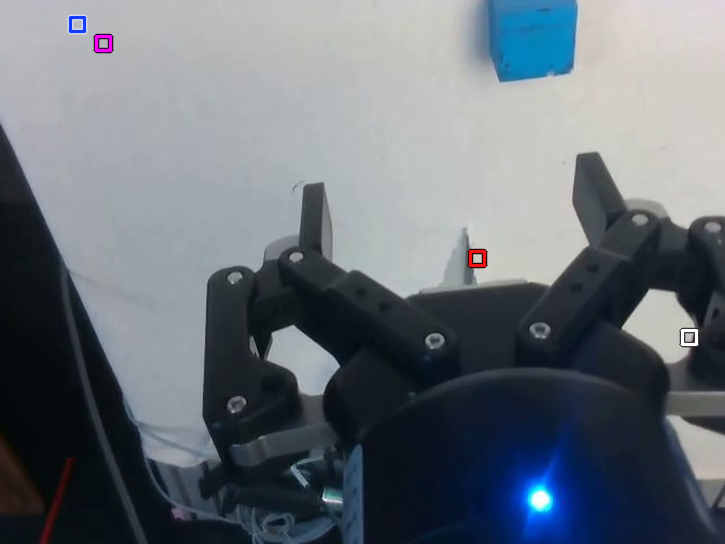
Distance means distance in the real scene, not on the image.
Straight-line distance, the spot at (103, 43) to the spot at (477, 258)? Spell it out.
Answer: three hundred sixty-three millimetres
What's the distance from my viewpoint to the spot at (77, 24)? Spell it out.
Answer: five hundred fourteen millimetres
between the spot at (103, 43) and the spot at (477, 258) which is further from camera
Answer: the spot at (477, 258)
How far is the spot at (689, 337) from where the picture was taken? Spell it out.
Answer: seven hundred twenty-eight millimetres
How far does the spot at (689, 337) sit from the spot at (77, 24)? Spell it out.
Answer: six hundred thirty-three millimetres
